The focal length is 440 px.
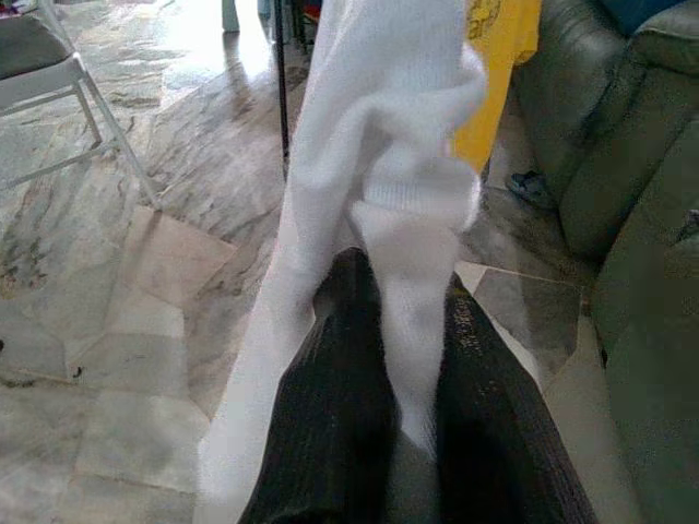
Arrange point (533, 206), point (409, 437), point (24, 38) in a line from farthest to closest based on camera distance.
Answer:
point (533, 206)
point (24, 38)
point (409, 437)

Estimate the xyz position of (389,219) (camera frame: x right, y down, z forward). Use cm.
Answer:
(0.7, -0.6, 7.3)

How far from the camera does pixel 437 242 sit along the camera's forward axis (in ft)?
0.23

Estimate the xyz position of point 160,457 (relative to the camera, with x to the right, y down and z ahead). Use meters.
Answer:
(-0.332, 0.354, 0.772)

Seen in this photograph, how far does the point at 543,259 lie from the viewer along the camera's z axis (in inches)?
41.26

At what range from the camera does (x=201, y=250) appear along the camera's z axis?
1.06 m

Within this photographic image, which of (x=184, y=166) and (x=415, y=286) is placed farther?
(x=184, y=166)

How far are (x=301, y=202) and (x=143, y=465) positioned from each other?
85.4 centimetres

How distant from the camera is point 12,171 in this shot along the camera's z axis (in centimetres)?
123.0

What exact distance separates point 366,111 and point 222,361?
87.4 centimetres

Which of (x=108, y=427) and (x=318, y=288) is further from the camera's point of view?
(x=108, y=427)

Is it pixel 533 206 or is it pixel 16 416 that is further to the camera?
pixel 533 206

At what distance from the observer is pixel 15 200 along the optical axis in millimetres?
1157

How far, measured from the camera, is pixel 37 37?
91.2cm

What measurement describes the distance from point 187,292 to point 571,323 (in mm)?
841

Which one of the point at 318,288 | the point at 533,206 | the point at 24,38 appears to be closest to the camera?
the point at 318,288

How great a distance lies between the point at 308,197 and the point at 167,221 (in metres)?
1.14

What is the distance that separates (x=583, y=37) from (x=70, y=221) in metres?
1.28

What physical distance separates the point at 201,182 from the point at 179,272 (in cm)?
31.7

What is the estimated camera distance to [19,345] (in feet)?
2.94

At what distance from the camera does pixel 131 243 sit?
1066mm

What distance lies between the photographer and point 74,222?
1110 millimetres

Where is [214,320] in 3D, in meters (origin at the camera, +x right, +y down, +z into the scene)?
(-0.284, 0.134, 0.934)
